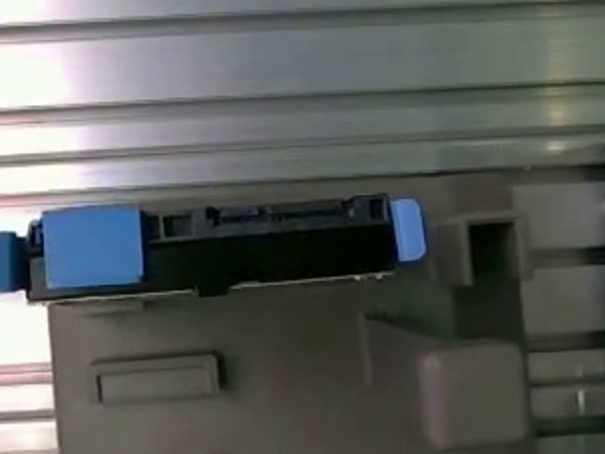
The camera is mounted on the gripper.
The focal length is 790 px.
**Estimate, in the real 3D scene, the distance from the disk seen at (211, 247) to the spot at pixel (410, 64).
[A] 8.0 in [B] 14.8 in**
A

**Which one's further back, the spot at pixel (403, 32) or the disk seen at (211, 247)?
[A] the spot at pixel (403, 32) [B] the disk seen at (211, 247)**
A

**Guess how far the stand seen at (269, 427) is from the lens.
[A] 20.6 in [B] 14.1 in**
B

